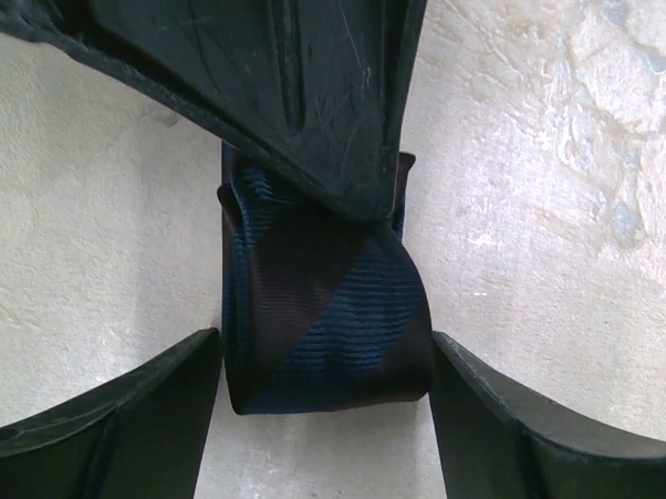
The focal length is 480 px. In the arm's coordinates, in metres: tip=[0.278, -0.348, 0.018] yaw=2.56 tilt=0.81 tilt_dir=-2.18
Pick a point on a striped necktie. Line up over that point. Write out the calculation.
Striped necktie: at (328, 343)
Going straight down, the gripper lands at: (322, 340)
Offset right in the image ≈ 0.002 m
Offset up in the image ≈ 0.006 m
Image right, in the arm's axes = (cos(yaw), sin(yaw)) = (cos(2.56), sin(2.56)) = (-0.836, 0.549)
Image up, in the arm's axes = (-sin(yaw), cos(yaw)) = (-0.549, -0.836)
Move = offset right × image right + offset up × image up = 0.002 × (-0.836, 0.549) + 0.006 × (-0.549, -0.836) = (-0.005, -0.004) m
New position = tip + move = (0.278, -0.348) + (-0.005, -0.004) = (0.273, -0.352) m
Length of the move = √((-0.005)² + (-0.004)²) = 0.006 m
Already lined up (within 0.02 m)? 0.006 < 0.02, so yes
